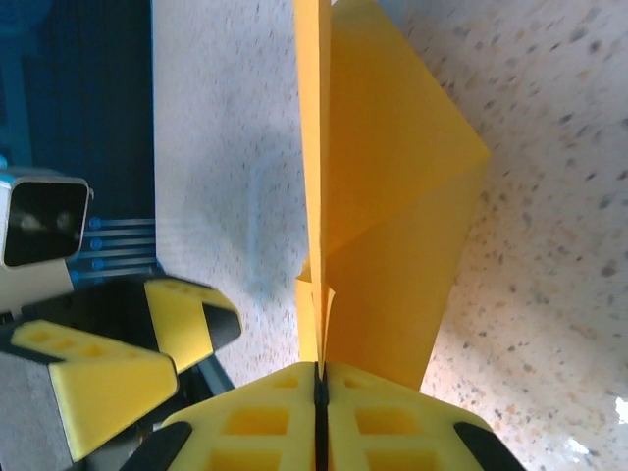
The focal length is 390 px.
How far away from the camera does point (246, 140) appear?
0.921 ft

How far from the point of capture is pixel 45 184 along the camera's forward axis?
175 millimetres

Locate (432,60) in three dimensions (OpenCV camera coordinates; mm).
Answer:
(41, -63, 133)

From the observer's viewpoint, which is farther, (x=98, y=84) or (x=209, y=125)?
(x=98, y=84)

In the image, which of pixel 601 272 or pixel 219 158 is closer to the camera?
pixel 601 272

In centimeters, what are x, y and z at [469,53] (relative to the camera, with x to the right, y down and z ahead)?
(4.9, -5.9, 12.1)

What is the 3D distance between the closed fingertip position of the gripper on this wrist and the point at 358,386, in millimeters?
19

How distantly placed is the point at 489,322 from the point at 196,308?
0.496 ft

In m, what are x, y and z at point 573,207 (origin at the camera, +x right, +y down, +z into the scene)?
(0.067, -0.008, 0.098)

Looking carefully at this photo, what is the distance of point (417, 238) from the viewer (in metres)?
0.11

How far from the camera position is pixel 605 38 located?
9.0cm

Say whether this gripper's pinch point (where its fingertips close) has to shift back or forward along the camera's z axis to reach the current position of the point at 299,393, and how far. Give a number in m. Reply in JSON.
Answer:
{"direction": "back", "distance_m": 0.021}

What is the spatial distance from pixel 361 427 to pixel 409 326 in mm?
57

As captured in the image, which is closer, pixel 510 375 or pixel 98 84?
pixel 510 375

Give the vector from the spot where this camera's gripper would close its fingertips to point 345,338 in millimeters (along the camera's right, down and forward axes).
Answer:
(8, -6, 20)

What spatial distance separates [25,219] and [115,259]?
0.56m

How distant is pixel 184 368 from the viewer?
0.718 ft

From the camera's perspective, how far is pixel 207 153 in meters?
0.36

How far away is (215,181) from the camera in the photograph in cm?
34.8

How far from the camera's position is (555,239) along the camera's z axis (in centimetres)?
10.2

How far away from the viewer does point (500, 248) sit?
0.12m

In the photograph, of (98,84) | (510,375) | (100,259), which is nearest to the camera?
(510,375)

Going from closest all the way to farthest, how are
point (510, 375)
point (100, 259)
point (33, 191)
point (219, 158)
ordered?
1. point (510, 375)
2. point (33, 191)
3. point (219, 158)
4. point (100, 259)

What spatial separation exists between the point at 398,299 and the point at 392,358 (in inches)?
0.79

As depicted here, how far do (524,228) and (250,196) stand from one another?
20.3cm

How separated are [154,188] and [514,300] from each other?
66.3cm

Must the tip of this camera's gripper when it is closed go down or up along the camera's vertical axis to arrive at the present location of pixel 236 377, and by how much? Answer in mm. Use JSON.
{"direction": "down", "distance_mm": 85}
